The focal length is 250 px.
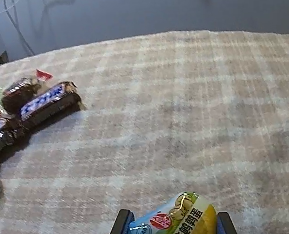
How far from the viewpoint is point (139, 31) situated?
2.496ft

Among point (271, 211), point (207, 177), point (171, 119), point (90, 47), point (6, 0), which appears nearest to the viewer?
point (271, 211)

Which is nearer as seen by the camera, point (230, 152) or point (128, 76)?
point (230, 152)

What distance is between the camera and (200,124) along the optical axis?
7.98 inches

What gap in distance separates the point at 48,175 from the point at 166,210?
12.2 centimetres

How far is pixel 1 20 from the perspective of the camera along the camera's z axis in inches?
28.98

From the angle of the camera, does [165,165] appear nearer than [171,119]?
Yes

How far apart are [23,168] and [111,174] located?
8.7 cm

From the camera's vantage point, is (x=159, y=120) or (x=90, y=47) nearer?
(x=159, y=120)

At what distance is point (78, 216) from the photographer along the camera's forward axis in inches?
6.21

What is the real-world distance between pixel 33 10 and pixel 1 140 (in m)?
0.676

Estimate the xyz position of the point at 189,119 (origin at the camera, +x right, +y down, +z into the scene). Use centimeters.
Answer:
(3.8, 0.2, 20.9)

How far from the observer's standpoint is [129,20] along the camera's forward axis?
2.418ft

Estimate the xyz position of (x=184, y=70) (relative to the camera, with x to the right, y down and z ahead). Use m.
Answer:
(0.043, -0.051, 0.266)

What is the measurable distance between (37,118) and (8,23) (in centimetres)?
72.3

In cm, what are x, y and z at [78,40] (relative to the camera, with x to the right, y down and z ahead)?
(-22.0, -25.9, 79.3)

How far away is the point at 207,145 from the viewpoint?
0.185 metres

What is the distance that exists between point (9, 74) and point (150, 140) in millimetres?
274

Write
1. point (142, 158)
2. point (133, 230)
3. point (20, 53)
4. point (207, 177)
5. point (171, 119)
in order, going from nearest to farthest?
point (133, 230) → point (207, 177) → point (142, 158) → point (171, 119) → point (20, 53)

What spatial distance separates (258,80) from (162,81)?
0.098m

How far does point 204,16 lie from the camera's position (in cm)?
70.7

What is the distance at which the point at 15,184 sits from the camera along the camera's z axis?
189 millimetres

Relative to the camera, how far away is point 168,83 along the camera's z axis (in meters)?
0.252
